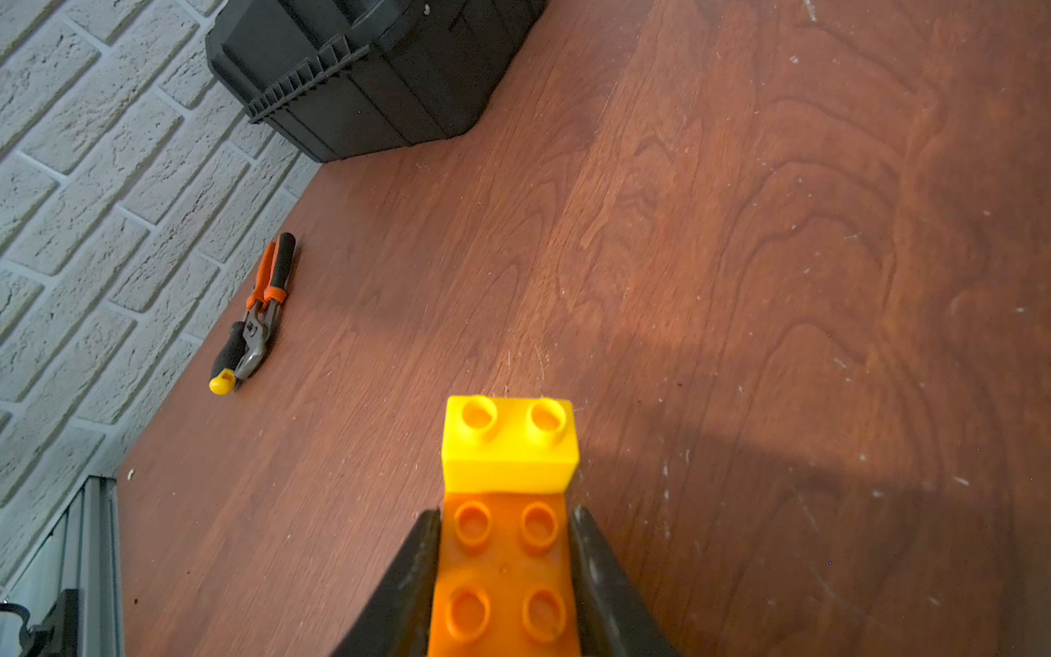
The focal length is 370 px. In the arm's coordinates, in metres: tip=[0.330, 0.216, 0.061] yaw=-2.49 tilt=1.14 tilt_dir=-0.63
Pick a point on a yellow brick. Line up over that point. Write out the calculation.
Yellow brick: pixel (509, 444)
Going straight down, the gripper lands at: (509, 532)
Offset right in the picture ≈ 0.011 m
Offset up in the picture ≈ 0.014 m
Picture right, in the arm's axes = (cos(yaw), sin(yaw)) = (cos(-2.49), sin(-2.49)) = (-0.795, -0.606)
Picture up, in the arm's axes = (-sin(yaw), cos(yaw)) = (0.606, -0.795)
Move = offset right × picture right + offset up × picture up = 0.011 × (-0.795, -0.606) + 0.014 × (0.606, -0.795) = (0.000, -0.018) m
Target = tip + move = (0.330, 0.216) + (0.000, -0.018) = (0.330, 0.198) m
Distance to move = √(0.000² + (-0.018)²) = 0.018 m
Lined up before moving (within 0.02 m)? 0.018 < 0.02, so yes
